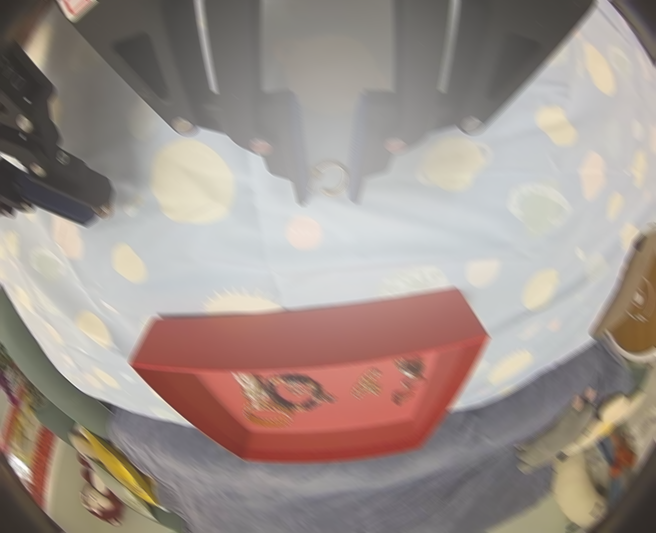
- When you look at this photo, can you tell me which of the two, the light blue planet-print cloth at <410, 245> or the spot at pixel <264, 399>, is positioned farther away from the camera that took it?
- the spot at pixel <264, 399>
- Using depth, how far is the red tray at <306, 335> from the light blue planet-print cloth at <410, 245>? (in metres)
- 0.081 metres
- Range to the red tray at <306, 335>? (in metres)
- 0.146 metres
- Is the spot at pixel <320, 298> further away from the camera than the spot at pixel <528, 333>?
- no
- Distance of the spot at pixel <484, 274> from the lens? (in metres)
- 0.158 metres
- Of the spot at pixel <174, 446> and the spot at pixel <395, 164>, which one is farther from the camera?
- the spot at pixel <174, 446>
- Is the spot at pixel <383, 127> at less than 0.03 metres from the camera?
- no
